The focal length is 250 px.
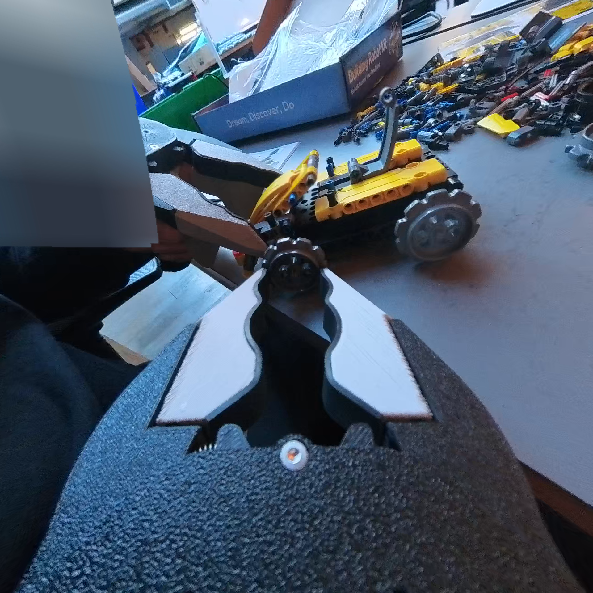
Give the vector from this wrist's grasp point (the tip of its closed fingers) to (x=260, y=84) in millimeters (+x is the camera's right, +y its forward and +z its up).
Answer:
(-62, 276, 352)

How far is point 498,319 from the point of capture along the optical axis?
11.0 cm

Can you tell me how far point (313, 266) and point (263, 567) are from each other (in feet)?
0.397

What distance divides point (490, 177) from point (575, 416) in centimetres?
15.2

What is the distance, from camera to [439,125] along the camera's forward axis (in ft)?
0.744

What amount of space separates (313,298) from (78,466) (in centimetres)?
12.7

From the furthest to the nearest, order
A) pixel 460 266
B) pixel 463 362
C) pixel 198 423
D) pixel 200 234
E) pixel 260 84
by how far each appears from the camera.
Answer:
pixel 260 84
pixel 200 234
pixel 460 266
pixel 463 362
pixel 198 423

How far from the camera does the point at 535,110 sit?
19.2cm

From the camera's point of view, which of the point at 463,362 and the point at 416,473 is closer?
the point at 416,473

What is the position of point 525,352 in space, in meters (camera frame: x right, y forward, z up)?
(0.091, 0.099, -0.022)

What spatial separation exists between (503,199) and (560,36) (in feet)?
0.779

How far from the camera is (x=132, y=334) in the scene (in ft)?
4.806

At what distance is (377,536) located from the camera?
0.041 meters

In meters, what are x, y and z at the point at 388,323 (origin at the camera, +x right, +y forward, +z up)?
(0.035, 0.094, -0.010)

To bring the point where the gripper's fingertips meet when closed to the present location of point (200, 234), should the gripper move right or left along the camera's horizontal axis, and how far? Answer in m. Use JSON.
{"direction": "left", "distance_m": 0.061}

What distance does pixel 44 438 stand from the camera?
135mm

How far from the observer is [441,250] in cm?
13.4

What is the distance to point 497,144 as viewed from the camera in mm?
187

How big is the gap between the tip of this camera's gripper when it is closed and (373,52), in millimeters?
394

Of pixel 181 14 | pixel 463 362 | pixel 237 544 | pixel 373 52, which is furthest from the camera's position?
pixel 181 14

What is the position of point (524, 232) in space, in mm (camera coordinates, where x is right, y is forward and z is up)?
(121, 132, 34)

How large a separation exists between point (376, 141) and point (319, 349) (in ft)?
0.797

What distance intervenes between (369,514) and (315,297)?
0.404 ft

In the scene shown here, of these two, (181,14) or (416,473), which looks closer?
(416,473)

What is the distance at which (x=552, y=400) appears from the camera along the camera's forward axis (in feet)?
0.286

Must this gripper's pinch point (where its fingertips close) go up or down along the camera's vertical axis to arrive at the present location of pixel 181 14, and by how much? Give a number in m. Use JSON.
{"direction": "up", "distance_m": 4.801}

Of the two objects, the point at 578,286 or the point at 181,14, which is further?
the point at 181,14
